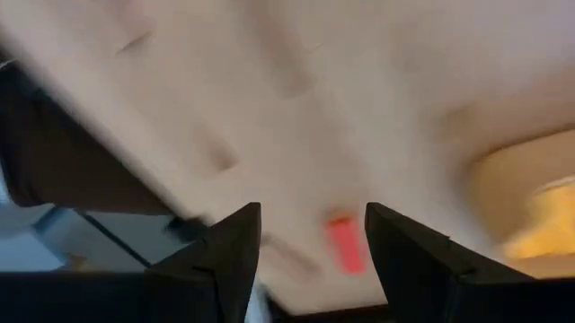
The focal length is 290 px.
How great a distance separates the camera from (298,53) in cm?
18.2

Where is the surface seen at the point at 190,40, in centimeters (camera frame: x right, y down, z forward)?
(-6.4, -7.9, 18.7)

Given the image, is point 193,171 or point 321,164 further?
point 193,171

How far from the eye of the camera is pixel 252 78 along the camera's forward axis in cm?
19.7

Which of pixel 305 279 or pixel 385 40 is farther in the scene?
pixel 305 279

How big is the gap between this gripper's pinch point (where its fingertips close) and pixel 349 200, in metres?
0.148

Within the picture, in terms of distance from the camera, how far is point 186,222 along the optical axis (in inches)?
11.76

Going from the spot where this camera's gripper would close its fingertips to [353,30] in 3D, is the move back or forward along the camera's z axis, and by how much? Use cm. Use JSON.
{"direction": "forward", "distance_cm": 6.1}

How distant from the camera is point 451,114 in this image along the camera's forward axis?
0.191 metres

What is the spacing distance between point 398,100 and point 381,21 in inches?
2.05

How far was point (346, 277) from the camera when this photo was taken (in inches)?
12.56

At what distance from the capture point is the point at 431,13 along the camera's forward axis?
0.520 ft

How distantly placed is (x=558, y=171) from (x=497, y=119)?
0.049m

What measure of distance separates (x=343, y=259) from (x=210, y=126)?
17.9 cm

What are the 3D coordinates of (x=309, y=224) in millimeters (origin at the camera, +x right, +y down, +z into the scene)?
(20, 59, 276)

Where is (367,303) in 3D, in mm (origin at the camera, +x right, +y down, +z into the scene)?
(94, 168, 344)

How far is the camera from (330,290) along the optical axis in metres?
0.339

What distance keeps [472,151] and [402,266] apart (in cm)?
16.4

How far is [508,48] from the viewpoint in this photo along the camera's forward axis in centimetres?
16.3

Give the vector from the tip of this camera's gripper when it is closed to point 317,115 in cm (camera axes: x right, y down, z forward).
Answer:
(1.0, -5.2, 9.7)

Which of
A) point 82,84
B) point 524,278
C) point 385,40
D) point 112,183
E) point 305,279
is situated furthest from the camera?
point 305,279

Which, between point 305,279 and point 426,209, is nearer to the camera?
point 426,209

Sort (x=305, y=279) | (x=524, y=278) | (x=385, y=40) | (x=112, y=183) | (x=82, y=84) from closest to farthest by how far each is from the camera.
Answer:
(x=524, y=278) → (x=385, y=40) → (x=82, y=84) → (x=112, y=183) → (x=305, y=279)

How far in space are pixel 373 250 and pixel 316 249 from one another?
207 mm

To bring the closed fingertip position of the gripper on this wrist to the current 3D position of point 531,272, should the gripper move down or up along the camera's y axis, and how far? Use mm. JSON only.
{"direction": "down", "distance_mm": 65}

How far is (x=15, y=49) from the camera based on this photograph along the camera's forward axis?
0.208 meters

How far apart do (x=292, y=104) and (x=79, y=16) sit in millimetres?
150
